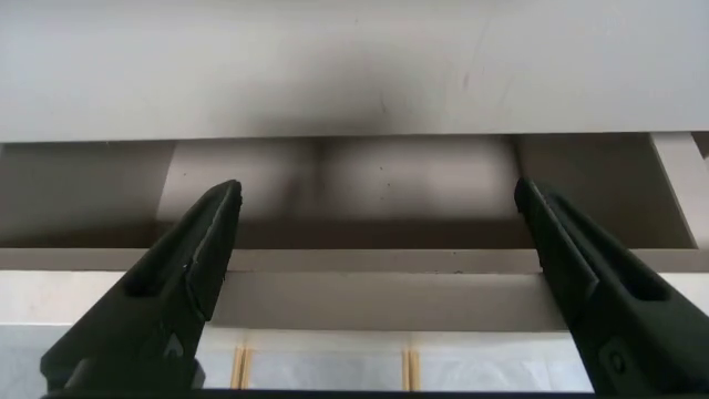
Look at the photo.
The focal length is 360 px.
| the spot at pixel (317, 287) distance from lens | 4.7 in. |
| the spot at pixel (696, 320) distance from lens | 2.8 in. |
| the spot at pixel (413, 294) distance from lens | 4.5 in. |
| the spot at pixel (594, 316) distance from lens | 3.4 in. |
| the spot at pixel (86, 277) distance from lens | 5.1 in. |
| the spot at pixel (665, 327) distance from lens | 2.8 in. |
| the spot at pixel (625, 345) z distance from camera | 3.0 in. |
